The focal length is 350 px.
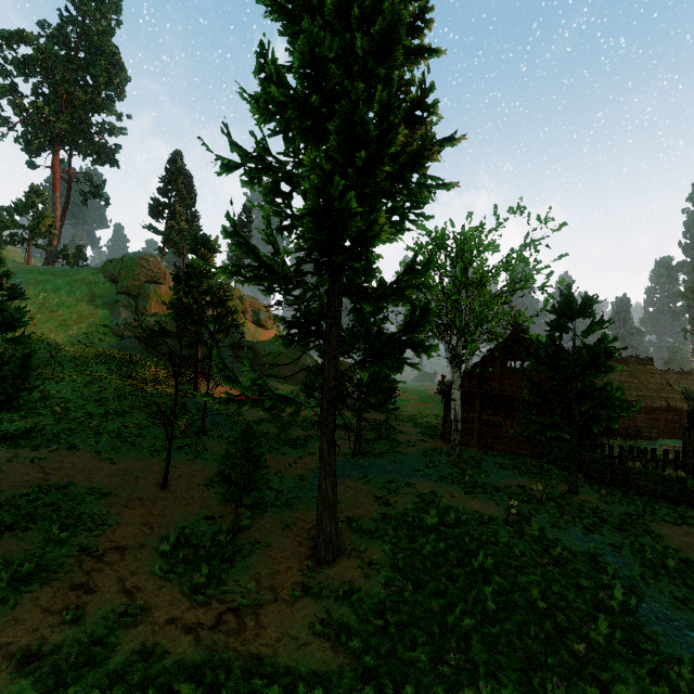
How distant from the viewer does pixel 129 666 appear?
677 cm

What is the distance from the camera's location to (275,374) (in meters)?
39.4

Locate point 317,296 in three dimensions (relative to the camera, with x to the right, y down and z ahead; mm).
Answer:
(-912, -1542, 10609)

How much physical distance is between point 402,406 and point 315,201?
3737cm

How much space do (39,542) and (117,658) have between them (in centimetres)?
502

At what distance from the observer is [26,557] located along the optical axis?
918cm

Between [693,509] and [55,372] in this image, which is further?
[55,372]

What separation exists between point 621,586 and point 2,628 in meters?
14.4

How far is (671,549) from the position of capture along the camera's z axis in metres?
10.7

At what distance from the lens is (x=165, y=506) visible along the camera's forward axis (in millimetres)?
12734

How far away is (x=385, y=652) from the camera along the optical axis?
730 cm

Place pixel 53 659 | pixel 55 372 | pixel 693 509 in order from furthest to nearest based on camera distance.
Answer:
pixel 55 372, pixel 693 509, pixel 53 659

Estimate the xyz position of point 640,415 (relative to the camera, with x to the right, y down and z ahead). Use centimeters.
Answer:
(2827, 664, 3344)

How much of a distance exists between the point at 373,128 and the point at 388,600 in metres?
11.8

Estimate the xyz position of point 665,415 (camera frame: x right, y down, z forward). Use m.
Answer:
(30.78, 6.66, 33.56)

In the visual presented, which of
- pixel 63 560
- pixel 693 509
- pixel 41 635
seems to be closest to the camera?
pixel 41 635

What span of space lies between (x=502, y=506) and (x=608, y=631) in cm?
599

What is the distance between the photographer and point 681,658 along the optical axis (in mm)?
6965

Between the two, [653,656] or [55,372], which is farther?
[55,372]

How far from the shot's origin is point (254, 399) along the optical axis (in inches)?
425

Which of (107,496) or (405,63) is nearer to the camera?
(405,63)

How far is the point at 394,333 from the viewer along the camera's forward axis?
11469 millimetres

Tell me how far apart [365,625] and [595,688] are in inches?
178
